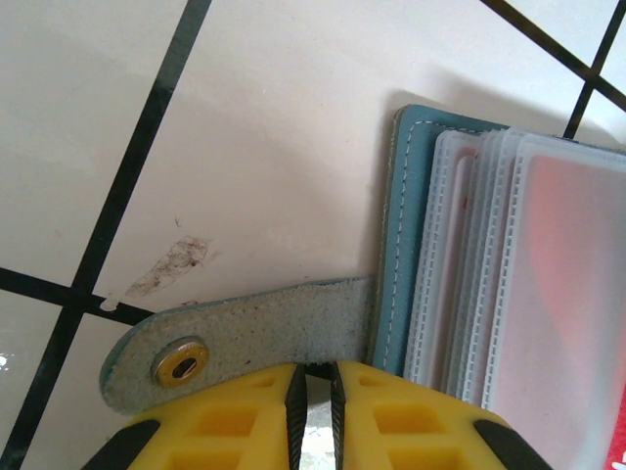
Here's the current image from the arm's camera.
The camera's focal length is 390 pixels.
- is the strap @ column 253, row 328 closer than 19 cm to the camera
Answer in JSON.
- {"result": true}
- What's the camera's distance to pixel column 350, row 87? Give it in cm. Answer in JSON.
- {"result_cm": 8.7}
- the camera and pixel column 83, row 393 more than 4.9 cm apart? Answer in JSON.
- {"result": true}
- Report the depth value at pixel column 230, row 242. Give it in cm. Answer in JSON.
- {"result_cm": 8.3}
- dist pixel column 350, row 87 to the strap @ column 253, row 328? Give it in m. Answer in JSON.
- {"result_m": 0.058}
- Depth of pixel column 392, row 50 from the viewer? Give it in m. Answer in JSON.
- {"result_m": 0.089}
